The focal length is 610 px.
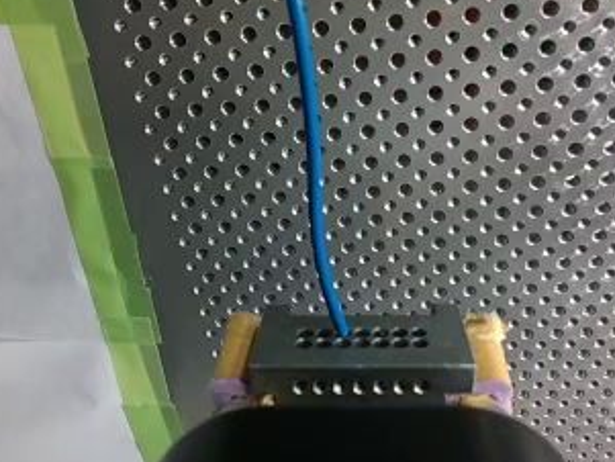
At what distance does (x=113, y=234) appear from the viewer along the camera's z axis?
16.73 inches

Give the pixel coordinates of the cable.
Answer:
(315, 191)

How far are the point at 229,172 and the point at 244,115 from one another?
40 mm

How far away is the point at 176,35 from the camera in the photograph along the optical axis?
35.2 centimetres

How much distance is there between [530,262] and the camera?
0.399 metres

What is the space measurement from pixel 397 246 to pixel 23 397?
1.136 ft

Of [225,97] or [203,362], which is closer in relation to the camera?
[225,97]

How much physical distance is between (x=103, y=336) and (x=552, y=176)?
341 mm

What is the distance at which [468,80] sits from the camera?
1.115 ft

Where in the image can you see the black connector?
[360,364]

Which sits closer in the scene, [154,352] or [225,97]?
[225,97]

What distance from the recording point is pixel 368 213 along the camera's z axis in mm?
391

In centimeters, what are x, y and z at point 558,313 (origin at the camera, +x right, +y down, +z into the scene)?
(17.4, 5.7, 41.5)

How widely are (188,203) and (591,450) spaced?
0.368m

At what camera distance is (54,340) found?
48.9cm

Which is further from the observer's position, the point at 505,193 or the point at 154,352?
the point at 154,352

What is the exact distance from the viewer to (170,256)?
42.9cm

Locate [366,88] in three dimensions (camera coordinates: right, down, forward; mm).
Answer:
(34, -81, 350)

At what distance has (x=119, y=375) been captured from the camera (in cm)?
49.7
